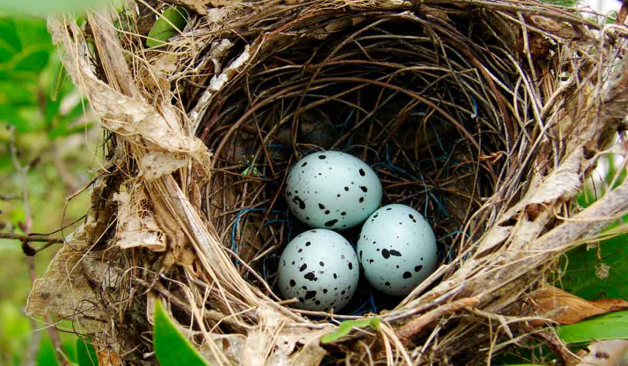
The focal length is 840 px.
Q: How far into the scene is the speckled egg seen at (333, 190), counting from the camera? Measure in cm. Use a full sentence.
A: The speckled egg seen at (333, 190) has a depth from the camera of 22 centimetres.
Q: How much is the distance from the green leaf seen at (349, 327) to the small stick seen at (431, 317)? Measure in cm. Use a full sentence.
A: The distance from the green leaf seen at (349, 327) to the small stick seen at (431, 317) is 2 centimetres.
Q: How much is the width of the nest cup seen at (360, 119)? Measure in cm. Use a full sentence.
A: Measured across, the nest cup seen at (360, 119) comes to 8 centimetres.
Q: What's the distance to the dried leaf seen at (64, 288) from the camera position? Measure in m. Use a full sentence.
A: Along the camera's viewing axis, the dried leaf seen at (64, 288) is 0.20 metres out.
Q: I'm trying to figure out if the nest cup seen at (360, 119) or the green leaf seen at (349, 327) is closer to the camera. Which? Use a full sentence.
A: Of the two, the nest cup seen at (360, 119) and the green leaf seen at (349, 327), the one nearest the camera is the green leaf.
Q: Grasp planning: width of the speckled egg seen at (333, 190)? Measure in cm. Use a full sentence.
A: The speckled egg seen at (333, 190) is roughly 2 centimetres across.
